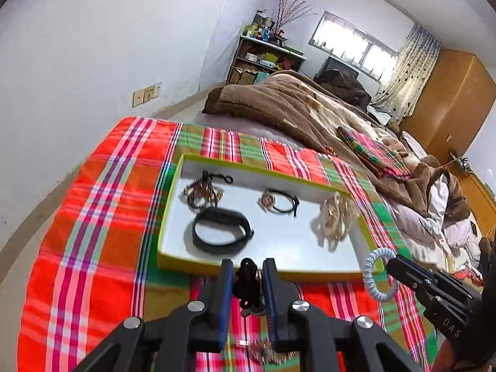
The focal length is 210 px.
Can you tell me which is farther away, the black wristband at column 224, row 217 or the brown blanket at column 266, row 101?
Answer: the brown blanket
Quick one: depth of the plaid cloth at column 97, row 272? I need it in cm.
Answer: about 15.7 cm
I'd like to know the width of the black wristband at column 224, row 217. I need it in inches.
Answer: about 2.6 in
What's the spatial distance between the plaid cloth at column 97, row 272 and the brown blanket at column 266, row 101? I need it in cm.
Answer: about 53.9 cm
